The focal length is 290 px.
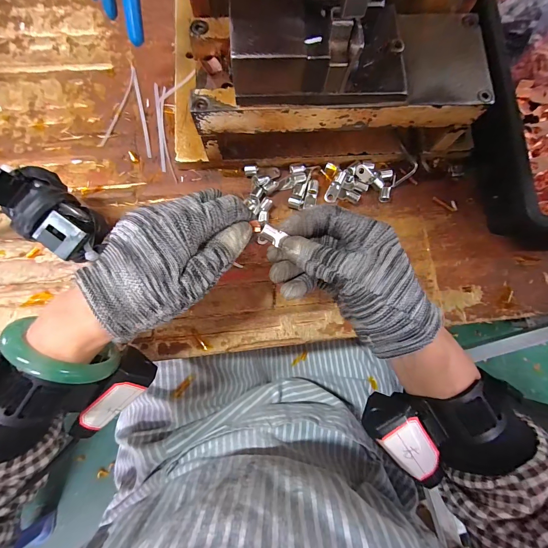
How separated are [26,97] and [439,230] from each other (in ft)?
1.47

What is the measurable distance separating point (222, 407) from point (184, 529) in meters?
0.22

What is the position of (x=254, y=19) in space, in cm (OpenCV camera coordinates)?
(-1.2, -16.2, 18.6)

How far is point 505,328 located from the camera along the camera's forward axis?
36.80 inches

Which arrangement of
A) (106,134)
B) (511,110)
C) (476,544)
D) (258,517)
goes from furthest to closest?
(106,134)
(511,110)
(476,544)
(258,517)

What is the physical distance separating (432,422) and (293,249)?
0.518 ft

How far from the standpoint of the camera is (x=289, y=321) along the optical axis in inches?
11.04

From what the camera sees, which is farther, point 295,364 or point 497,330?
point 497,330

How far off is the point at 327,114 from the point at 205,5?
129mm

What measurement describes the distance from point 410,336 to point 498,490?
0.397ft

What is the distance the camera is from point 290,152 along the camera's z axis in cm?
29.1

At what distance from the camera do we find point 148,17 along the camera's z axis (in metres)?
0.33

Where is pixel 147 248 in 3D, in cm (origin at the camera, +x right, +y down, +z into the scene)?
(-7.4, -1.5, 17.0)

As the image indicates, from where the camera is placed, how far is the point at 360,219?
21.2 centimetres

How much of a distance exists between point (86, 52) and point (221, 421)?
446 millimetres

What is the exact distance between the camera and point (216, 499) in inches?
7.60

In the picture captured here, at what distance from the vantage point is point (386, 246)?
0.653ft

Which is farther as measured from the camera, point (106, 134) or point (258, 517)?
point (106, 134)

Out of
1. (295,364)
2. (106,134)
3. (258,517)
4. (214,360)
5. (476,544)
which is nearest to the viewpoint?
(258,517)

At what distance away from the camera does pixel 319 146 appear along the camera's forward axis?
0.947 ft

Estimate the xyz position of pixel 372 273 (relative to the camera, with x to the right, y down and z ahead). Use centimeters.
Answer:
(6.3, 0.0, 18.7)

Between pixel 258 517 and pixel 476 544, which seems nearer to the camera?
pixel 258 517

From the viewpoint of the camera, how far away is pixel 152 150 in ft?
0.99
